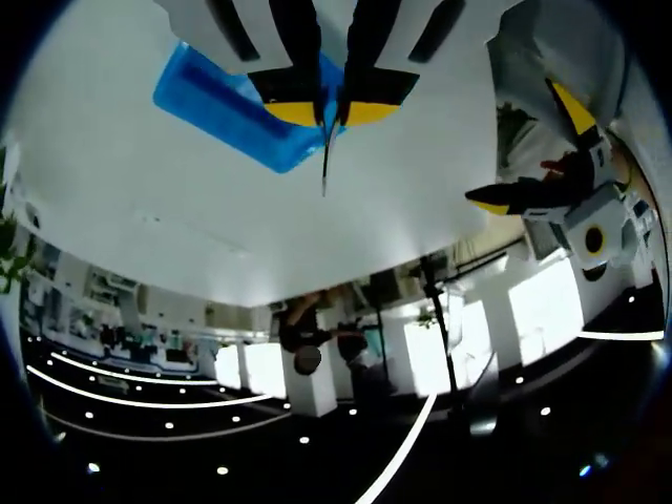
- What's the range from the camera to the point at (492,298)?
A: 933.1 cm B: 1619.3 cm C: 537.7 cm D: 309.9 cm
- D
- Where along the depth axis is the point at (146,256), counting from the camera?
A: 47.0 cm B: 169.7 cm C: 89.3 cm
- A
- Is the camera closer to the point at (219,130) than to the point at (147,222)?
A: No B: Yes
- B
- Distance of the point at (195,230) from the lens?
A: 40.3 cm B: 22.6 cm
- A
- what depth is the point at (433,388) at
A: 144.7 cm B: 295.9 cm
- B
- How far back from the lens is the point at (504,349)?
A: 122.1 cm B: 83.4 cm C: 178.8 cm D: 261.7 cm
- D
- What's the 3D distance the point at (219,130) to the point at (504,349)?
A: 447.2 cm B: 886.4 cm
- A
